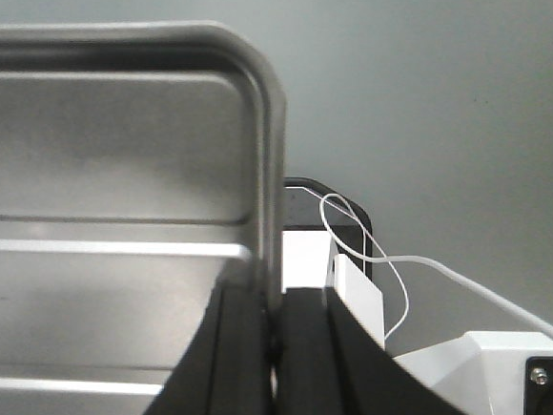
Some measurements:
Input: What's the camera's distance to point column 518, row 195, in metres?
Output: 0.962 m.
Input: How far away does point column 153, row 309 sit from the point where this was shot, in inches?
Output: 5.8 in.
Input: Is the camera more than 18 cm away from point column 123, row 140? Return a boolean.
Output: False
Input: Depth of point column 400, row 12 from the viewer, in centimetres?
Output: 93.6 cm.
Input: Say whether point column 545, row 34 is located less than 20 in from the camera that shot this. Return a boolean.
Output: False
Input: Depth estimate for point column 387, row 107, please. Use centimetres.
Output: 94.1 cm.
